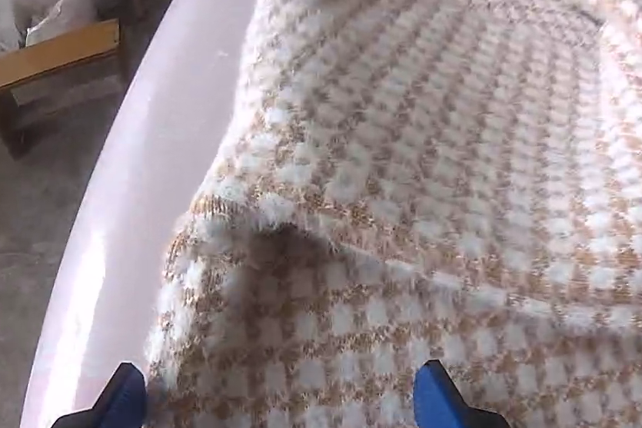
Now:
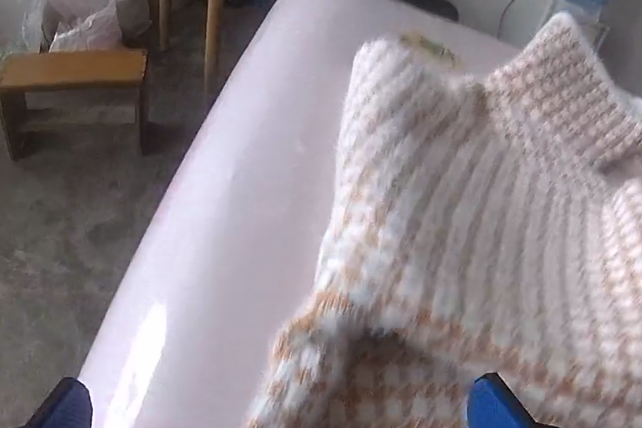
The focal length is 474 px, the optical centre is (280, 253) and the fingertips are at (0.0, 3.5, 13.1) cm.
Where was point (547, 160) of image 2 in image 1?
[519, 11]
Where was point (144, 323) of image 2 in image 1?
[83, 266]
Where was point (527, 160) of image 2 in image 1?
[493, 14]
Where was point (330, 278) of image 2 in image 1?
[207, 179]
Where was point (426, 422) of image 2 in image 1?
[387, 330]
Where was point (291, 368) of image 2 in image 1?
[175, 291]
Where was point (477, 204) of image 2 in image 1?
[421, 70]
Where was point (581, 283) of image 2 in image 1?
[568, 150]
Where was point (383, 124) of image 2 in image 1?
[288, 4]
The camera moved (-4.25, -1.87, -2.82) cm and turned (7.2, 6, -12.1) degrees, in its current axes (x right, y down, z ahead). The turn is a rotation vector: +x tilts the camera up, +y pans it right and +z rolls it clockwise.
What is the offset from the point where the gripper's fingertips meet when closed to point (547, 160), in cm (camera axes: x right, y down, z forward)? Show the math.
Same point in image 1: (519, 11)
Lens distortion: too large to triangulate
Depth by eye ≈ 26.3 cm
Right of the camera ≈ 17.0 cm
Down from the camera ≈ -5.9 cm
Offset = (right, down, depth) - fingertips = (17.0, -5.9, 26.3) - (0.0, 3.5, 13.1) = (17.0, -9.4, 13.2) cm
Between the fingers? no
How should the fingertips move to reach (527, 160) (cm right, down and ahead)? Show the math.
Same point in image 1: (493, 14)
Lens distortion: too large to triangulate
Depth by eye ≈ 25.7 cm
Right of the camera ≈ 15.0 cm
Down from the camera ≈ -5.6 cm
Offset = (right, down, depth) - fingertips = (15.0, -5.6, 25.7) - (0.0, 3.5, 13.1) = (15.0, -9.1, 12.6) cm
Between the fingers? no
